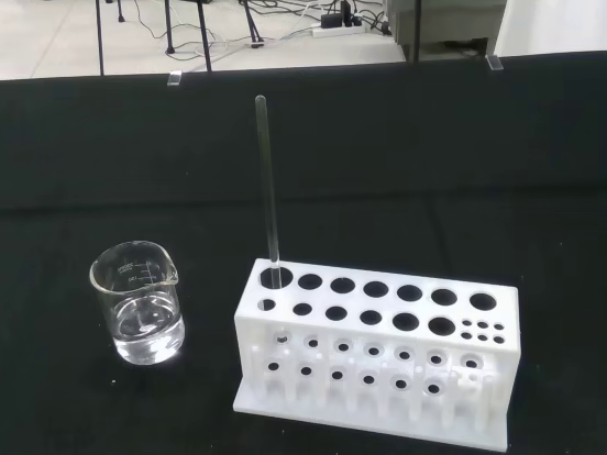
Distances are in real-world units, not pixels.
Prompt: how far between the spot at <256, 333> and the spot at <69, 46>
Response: Approximately 2.625 meters.

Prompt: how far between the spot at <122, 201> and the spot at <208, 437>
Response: Approximately 0.353 meters.

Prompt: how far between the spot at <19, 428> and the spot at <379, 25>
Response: Approximately 2.565 meters.

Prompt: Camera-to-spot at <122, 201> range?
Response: Approximately 0.817 meters.

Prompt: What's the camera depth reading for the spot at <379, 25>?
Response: Approximately 2.861 meters.

